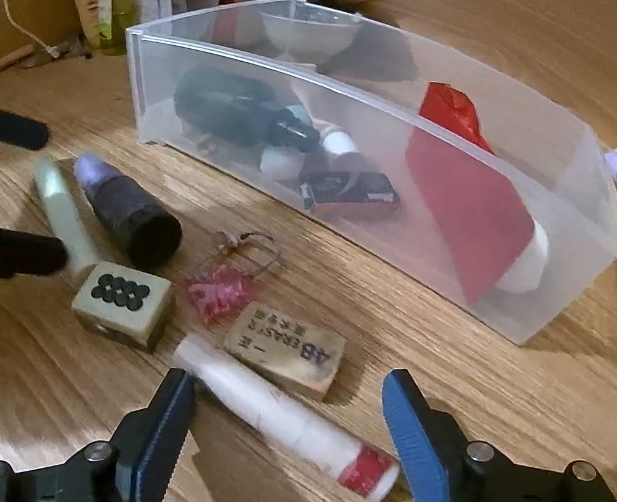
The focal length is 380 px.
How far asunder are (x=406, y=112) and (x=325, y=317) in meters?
0.087

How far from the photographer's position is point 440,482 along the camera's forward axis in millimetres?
63

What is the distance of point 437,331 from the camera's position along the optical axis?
0.518 feet

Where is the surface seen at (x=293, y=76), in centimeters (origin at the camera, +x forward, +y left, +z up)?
(14.1, 0.5, 7.0)

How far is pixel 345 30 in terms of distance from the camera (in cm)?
26.1

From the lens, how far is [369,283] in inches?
6.71

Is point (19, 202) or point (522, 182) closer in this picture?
point (522, 182)

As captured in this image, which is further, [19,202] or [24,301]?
[19,202]

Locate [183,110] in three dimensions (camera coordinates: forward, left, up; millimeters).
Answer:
(191, 68, 79)

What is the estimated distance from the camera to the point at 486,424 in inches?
5.09

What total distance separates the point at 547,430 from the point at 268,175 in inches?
7.16

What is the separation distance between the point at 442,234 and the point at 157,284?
115 millimetres

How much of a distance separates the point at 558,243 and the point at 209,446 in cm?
14.4

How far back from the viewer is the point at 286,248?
17.7 cm

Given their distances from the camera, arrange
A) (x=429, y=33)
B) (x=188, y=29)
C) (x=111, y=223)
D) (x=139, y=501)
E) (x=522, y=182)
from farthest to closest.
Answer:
(x=429, y=33) > (x=188, y=29) > (x=111, y=223) > (x=522, y=182) > (x=139, y=501)

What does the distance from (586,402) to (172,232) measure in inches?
8.42

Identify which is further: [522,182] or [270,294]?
[270,294]

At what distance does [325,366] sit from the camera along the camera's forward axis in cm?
12.6

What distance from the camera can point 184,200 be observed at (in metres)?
0.190

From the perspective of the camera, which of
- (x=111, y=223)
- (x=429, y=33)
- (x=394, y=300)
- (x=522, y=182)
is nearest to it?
(x=522, y=182)

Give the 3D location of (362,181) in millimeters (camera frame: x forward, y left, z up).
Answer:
(158, -23, 30)

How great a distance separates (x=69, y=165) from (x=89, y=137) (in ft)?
0.113

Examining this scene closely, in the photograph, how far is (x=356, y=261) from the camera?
0.179 metres
